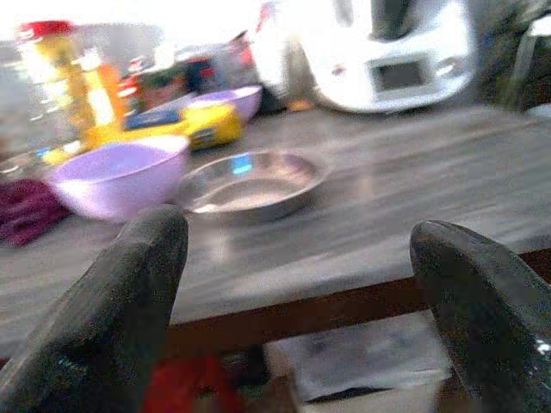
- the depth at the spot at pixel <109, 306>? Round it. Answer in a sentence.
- In this image, the depth of the spot at pixel <109, 306> is roughly 6 centimeters.
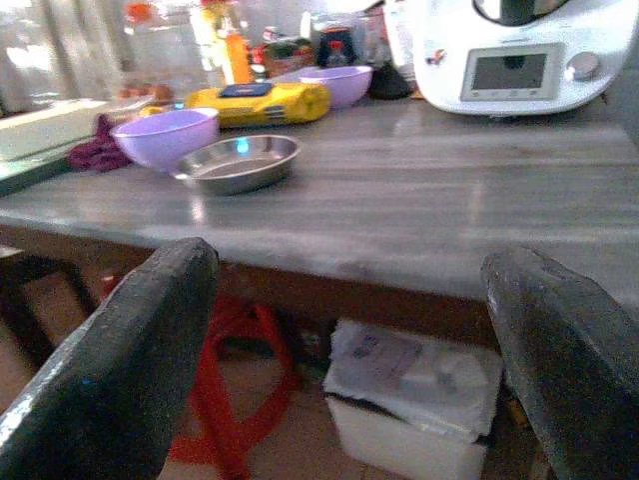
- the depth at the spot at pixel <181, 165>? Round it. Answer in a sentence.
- In this image, the depth of the spot at pixel <181, 165> is roughly 50 centimeters.
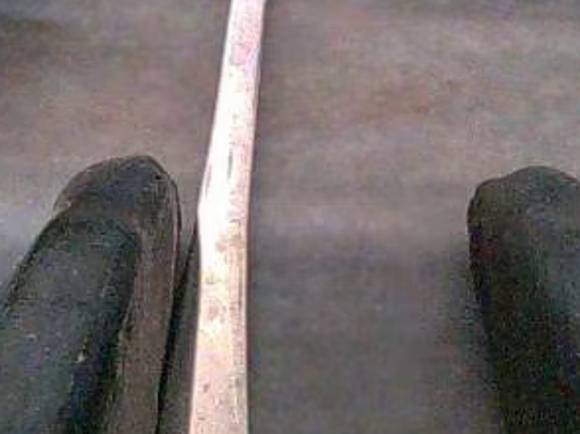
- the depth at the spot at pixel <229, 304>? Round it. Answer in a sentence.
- In this image, the depth of the spot at pixel <229, 304> is roughly 9 centimeters.
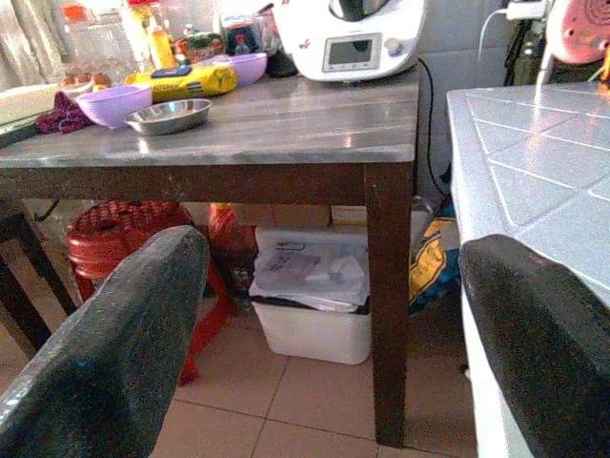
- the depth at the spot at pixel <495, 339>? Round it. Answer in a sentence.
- In this image, the depth of the spot at pixel <495, 339> is roughly 9 centimeters.
